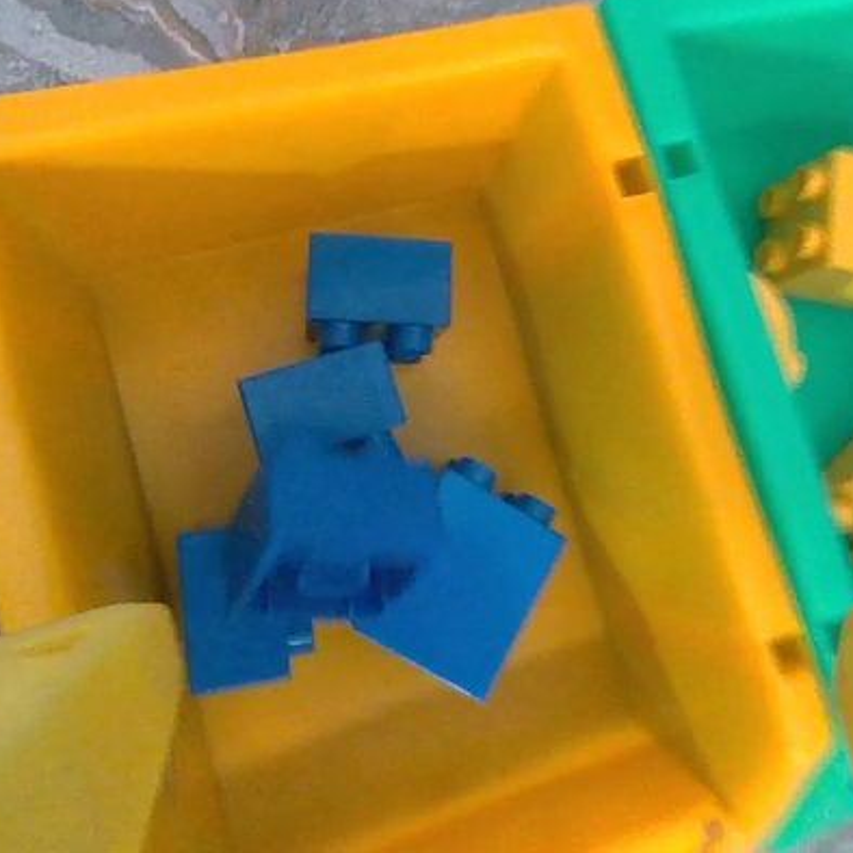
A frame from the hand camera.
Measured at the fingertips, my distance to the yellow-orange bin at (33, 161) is 10 centimeters.
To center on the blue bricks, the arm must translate left.
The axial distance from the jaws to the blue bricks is 6 centimeters.
